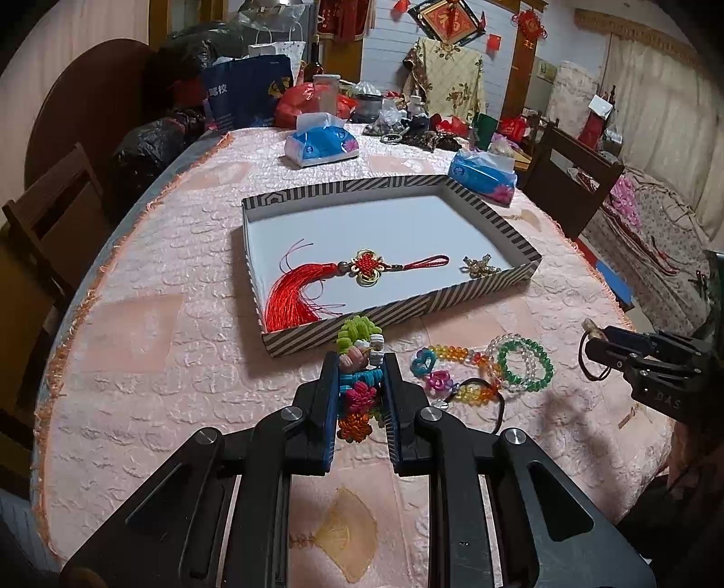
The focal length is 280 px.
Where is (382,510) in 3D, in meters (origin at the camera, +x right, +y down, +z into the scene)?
(0.016, 0.146, 0.148)

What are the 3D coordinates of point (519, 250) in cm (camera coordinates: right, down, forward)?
(21.4, -6.0, 32.2)

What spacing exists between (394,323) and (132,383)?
259 millimetres

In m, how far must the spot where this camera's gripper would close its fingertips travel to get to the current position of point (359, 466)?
0.095

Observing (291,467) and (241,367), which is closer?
(291,467)

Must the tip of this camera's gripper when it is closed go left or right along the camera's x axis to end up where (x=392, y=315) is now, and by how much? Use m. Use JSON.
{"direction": "right", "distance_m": 0.031}

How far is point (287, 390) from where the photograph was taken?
0.681ft

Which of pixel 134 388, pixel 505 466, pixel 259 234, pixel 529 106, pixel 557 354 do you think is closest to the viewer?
pixel 505 466

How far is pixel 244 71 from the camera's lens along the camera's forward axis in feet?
1.926

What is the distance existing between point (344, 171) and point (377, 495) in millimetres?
501

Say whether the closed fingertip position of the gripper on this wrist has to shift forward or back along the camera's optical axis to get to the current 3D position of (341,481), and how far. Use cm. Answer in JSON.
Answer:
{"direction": "forward", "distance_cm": 3.2}

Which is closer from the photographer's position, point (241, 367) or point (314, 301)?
point (241, 367)

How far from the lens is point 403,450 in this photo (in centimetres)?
6.5

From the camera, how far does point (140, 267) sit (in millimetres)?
287

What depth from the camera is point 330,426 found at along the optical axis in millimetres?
74

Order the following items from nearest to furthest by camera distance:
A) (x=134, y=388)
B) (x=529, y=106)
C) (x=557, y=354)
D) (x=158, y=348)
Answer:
(x=134, y=388)
(x=158, y=348)
(x=557, y=354)
(x=529, y=106)

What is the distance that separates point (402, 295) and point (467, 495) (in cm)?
24.0

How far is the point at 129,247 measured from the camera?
314mm

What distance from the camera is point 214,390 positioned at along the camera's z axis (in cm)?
19.9

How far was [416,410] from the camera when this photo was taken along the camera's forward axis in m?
0.079

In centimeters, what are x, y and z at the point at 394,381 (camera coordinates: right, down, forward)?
(1.3, 3.0, 9.4)

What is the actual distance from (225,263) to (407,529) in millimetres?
320

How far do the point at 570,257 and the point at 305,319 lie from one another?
1.417 feet

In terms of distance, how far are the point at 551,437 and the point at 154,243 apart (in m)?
0.530

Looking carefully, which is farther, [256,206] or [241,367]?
[256,206]

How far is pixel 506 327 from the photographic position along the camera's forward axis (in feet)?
0.858

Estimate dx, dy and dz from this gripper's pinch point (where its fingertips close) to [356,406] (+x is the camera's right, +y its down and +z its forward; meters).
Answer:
(0.000, 0.008, -0.030)
